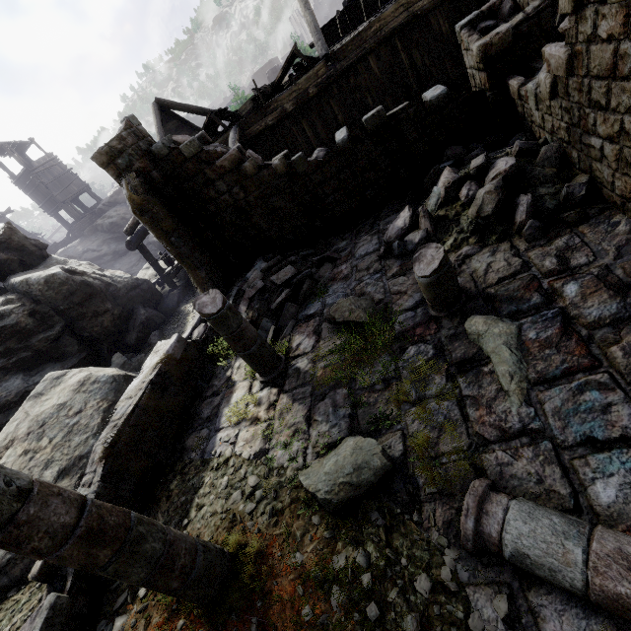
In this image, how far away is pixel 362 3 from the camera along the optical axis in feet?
54.5

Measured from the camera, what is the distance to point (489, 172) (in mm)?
6516

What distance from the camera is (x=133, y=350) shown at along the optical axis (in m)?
13.7

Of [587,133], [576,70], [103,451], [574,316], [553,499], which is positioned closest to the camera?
[553,499]

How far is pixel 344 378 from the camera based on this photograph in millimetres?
5801

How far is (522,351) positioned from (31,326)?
1517 centimetres

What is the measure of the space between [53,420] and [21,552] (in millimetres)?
6698

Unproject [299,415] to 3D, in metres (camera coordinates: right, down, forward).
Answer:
(-0.30, 1.83, 5.76)

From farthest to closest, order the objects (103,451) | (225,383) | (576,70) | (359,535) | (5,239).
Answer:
(5,239) > (225,383) > (103,451) > (576,70) > (359,535)

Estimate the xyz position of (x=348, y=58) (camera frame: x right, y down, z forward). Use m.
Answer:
(1.28, -9.94, 12.21)

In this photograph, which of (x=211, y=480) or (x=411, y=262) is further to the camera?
(x=411, y=262)

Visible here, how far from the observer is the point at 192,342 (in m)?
8.45

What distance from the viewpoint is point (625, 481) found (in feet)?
9.61

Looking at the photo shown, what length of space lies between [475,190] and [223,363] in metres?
7.00

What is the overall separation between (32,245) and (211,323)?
14.4 metres

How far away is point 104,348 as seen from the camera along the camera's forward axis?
1328 cm

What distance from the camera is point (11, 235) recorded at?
1377 cm

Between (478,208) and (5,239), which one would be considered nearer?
(478,208)

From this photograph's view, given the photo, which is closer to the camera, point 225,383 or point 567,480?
point 567,480

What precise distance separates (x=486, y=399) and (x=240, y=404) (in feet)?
15.7

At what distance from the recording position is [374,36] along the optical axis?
464 inches

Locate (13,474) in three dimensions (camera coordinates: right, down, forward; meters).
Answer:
(-2.57, 1.36, 2.69)

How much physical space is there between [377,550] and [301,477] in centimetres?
141
